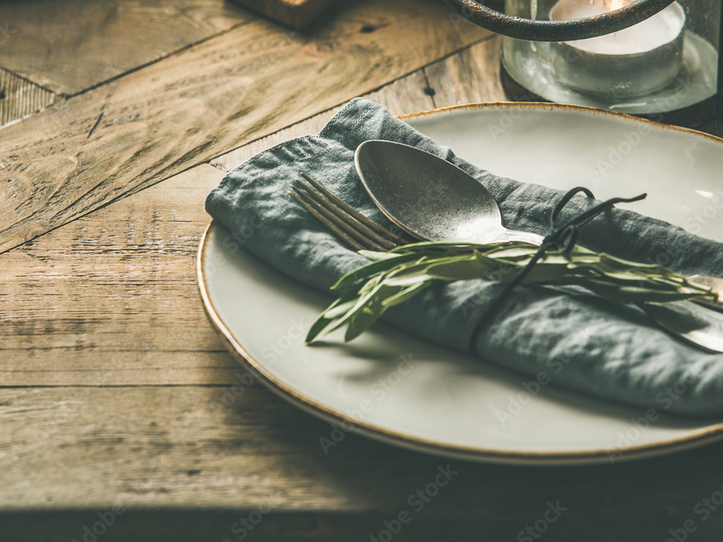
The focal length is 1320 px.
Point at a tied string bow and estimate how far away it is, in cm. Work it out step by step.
Location: (548, 243)
Opposite edges: (469, 348), (643, 194)
Size in the image = √((643 − 469)² + (348 − 194)²) = 232 px
Real size ≈ 8.2 cm
Depth = focal length × real size / size in the image = 1320 × 8.2 / 232 = 46.7 cm
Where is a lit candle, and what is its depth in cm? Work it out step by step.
Location: (619, 48)
Opposite edges: (553, 43), (681, 52)
Size in the image = √((681 − 553)² + (52 − 43)²) = 128 px
Real size ≈ 5.4 cm
Depth = focal length × real size / size in the image = 1320 × 5.4 / 128 = 55.7 cm
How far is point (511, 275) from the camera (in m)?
0.465
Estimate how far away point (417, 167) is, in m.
0.499
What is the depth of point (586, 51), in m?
0.556
